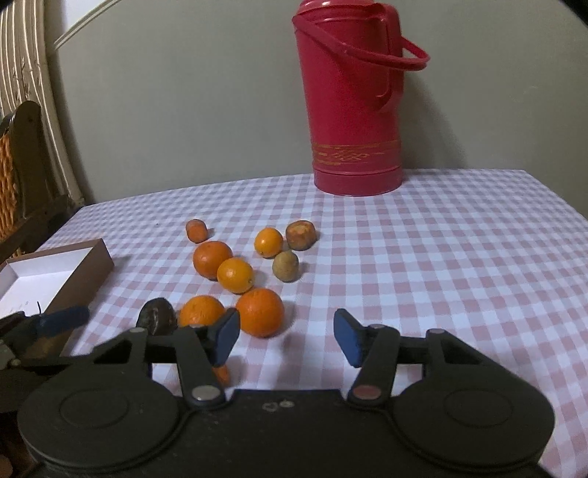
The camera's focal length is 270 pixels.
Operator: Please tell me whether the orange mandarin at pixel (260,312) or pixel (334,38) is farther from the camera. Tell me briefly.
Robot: That's pixel (334,38).
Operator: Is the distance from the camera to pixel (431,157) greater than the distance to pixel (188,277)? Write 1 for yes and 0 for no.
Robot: 1
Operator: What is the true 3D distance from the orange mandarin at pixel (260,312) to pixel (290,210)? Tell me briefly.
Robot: Approximately 21.8 cm.
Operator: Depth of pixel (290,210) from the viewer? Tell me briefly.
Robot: Somewhere near 38.7 cm.
